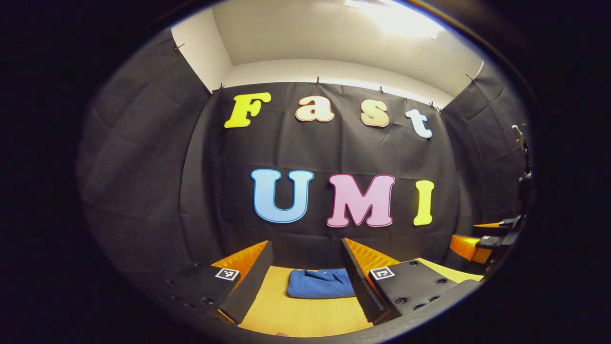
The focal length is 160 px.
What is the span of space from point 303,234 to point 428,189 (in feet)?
2.574

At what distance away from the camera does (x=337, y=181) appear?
739mm

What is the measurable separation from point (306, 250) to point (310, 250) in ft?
0.066

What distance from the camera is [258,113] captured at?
86.0 centimetres

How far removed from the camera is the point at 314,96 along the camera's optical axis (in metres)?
0.845

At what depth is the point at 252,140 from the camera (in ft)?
2.730

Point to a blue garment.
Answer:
(319, 284)

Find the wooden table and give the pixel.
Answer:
[296,315]

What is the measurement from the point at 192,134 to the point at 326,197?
0.983 meters

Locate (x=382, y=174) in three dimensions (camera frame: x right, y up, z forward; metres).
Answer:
(0.405, 0.013, 0.726)

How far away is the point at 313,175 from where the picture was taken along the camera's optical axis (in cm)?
77.4

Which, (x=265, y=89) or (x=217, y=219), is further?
(x=265, y=89)

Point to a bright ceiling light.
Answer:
[396, 19]

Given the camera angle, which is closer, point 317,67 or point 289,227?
point 289,227

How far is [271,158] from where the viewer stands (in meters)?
0.805

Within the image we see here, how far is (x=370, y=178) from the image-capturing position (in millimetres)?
729

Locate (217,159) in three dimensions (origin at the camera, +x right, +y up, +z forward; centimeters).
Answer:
(-54.2, 11.6, 83.2)

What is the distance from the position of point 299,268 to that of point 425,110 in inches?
58.19

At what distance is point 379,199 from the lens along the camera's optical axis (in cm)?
69.9
